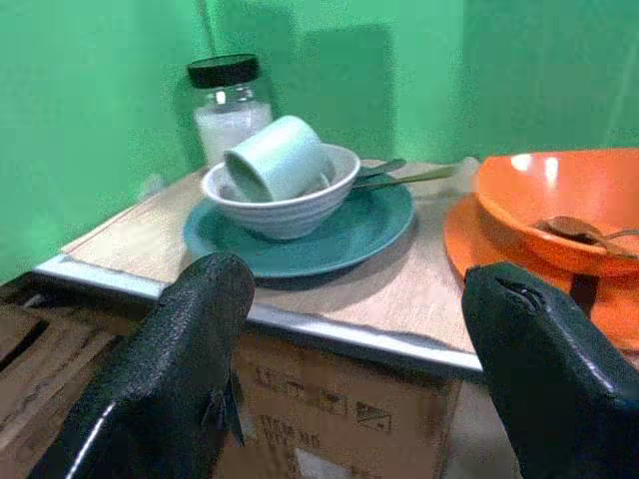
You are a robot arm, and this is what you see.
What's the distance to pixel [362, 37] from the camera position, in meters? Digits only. 0.488
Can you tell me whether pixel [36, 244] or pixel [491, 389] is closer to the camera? pixel [491, 389]
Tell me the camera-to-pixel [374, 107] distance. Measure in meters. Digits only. 0.525
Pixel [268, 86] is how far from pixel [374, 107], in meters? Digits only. 0.155
